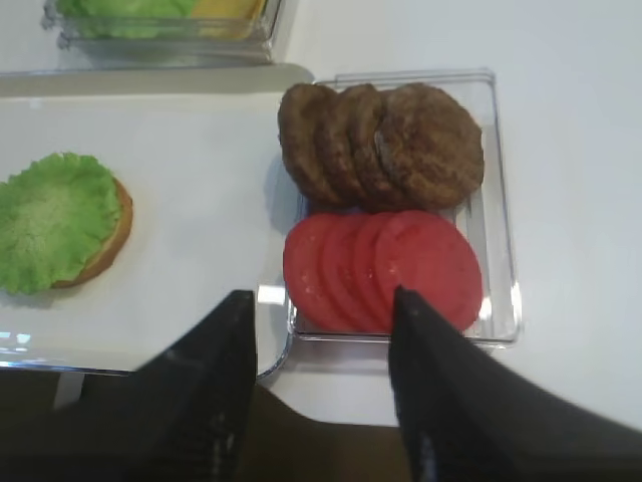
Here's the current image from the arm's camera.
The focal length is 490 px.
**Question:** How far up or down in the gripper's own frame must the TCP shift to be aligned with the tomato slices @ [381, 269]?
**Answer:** down by 6.6 cm

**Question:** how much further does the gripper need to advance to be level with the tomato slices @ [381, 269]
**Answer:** 16.2 cm

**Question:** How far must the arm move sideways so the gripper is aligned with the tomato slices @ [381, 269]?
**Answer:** right by 3.7 cm

